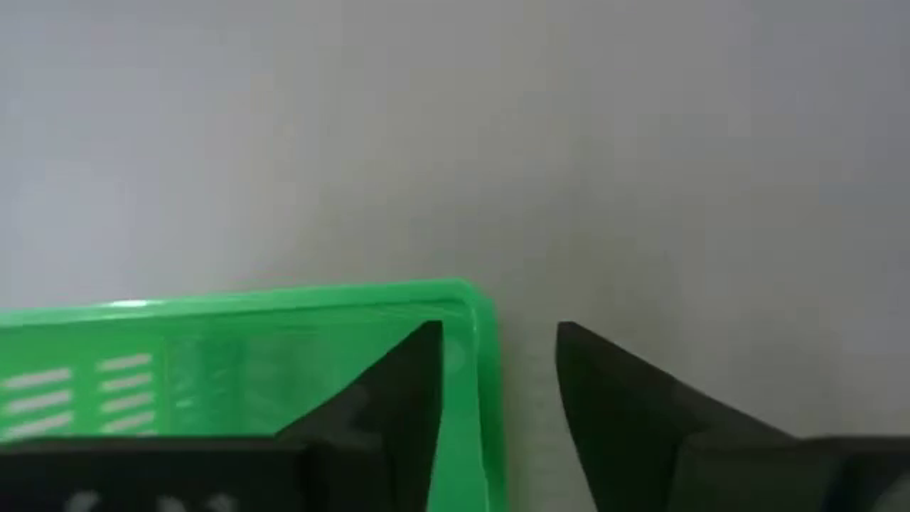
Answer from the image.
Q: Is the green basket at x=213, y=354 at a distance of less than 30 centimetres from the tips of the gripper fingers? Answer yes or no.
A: Yes.
